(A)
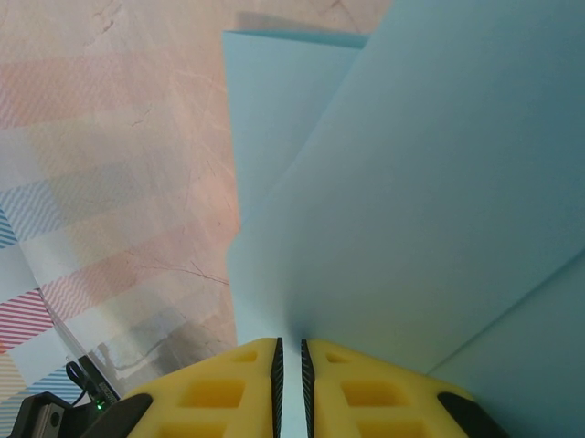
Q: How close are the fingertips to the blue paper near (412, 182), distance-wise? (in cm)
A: approx. 5.8 centimeters
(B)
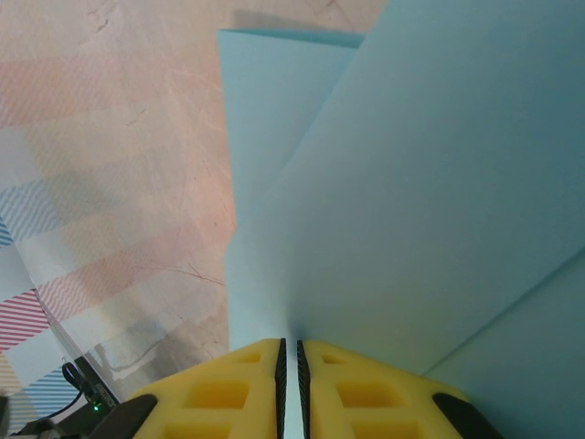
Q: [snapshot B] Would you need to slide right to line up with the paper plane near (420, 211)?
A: yep
